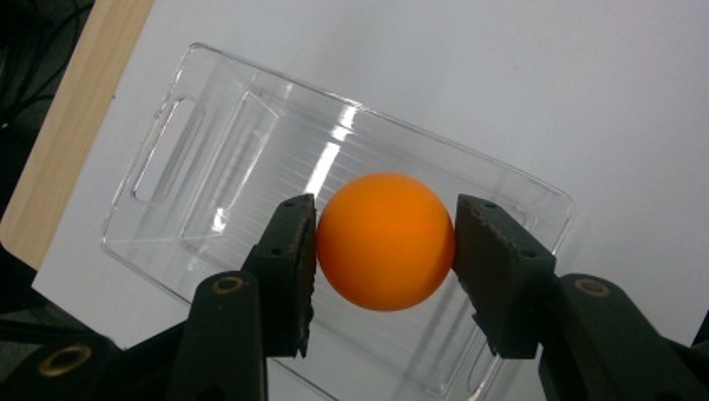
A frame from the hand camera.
Confirm or deny: the orange ball is wider than 0.73 inches.
[A] Yes [B] No
Answer: [A]
Give me the range from the camera to the orange ball.
[A] 1.9 inches [B] 3.1 inches
Answer: [B]
